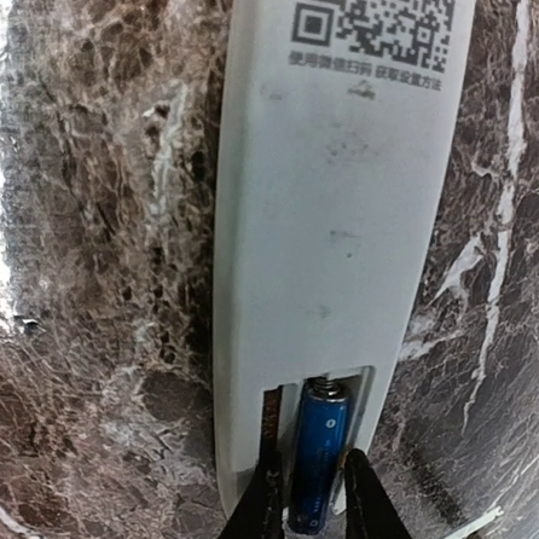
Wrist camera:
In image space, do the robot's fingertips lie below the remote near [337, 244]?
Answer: yes
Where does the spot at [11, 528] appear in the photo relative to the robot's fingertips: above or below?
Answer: below
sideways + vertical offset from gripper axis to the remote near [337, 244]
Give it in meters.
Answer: right: 0.004 m, then up: 0.061 m
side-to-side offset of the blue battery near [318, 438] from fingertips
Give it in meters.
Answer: right: 0.001 m
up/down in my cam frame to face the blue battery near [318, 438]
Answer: up
